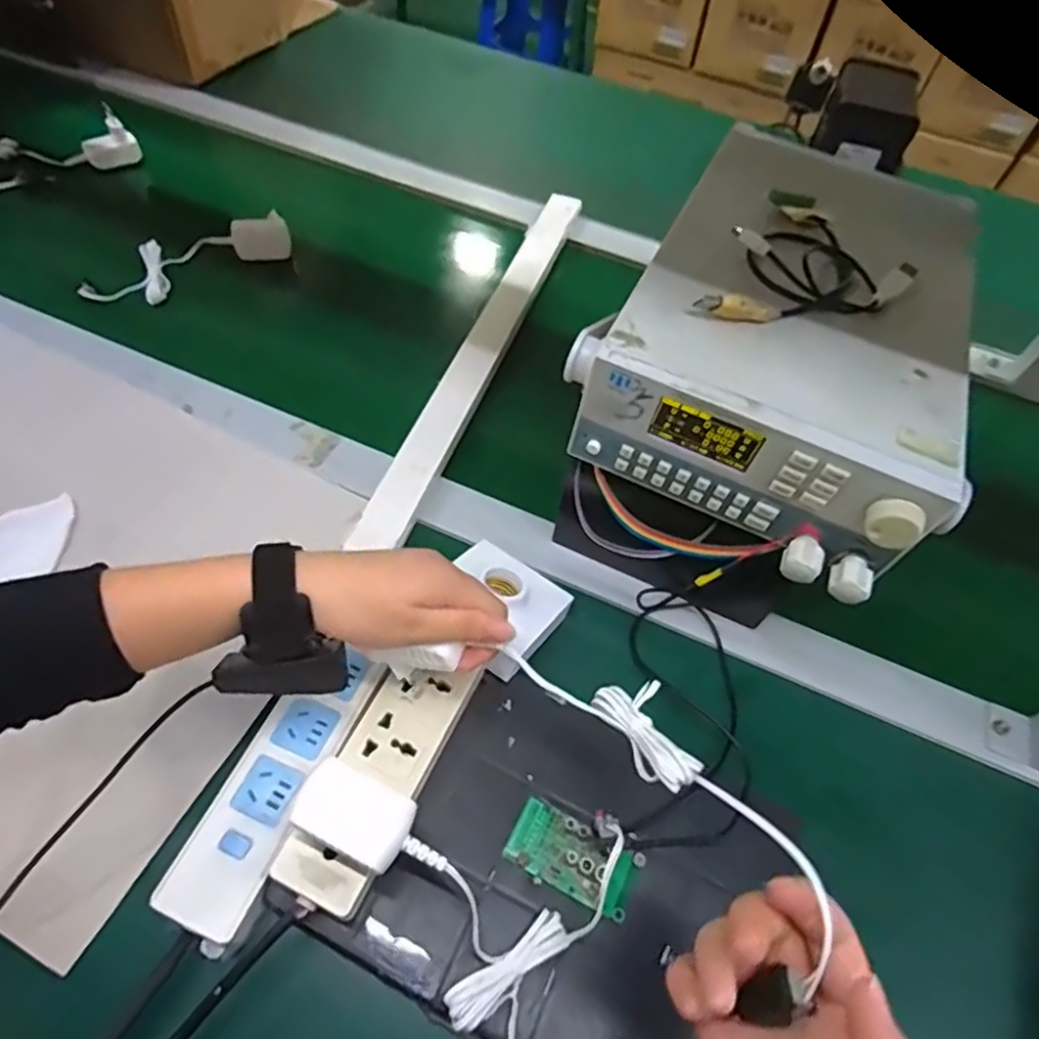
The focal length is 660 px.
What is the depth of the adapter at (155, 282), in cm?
72.5
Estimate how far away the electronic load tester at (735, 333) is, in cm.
47.2
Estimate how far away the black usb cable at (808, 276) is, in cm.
44.1
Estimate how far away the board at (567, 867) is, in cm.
40.1
